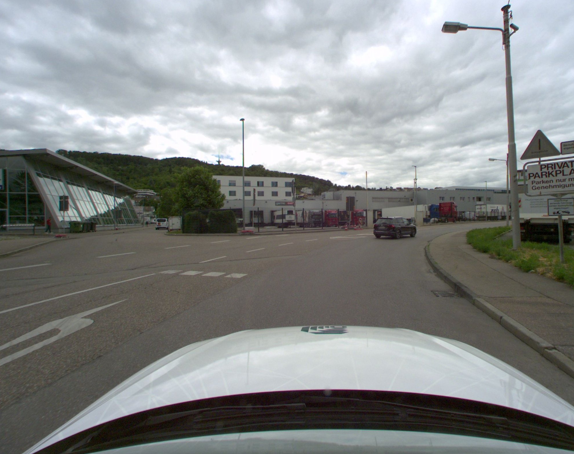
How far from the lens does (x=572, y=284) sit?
490 cm

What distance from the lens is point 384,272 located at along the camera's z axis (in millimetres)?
7997

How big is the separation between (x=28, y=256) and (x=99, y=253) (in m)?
2.66

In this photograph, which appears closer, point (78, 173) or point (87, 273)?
point (87, 273)

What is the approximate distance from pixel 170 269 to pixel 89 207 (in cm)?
4770

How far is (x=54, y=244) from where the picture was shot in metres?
20.0

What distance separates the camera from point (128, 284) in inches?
273

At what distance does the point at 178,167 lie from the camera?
39051 mm

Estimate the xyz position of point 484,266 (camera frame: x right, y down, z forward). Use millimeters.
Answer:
(5754, 1126, 7513)

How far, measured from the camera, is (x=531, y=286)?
17.2 ft

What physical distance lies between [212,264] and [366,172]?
92.7 feet

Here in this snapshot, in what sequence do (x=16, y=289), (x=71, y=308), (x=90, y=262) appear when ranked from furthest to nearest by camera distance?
(x=90, y=262) → (x=16, y=289) → (x=71, y=308)

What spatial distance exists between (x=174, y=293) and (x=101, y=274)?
3.74 m

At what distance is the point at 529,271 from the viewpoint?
6.35 metres

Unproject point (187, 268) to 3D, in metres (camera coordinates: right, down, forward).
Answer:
(-2.95, 1.24, 9.03)

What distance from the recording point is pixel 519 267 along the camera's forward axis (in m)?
6.64

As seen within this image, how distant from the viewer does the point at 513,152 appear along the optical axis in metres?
8.76

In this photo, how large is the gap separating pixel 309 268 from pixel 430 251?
20.3 feet

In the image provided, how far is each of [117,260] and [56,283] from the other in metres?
3.33

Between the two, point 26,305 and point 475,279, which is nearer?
point 26,305

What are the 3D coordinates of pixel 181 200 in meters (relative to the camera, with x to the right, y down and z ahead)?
(-13.38, -3.46, 38.39)

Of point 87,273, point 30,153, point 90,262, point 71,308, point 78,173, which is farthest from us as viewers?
point 78,173
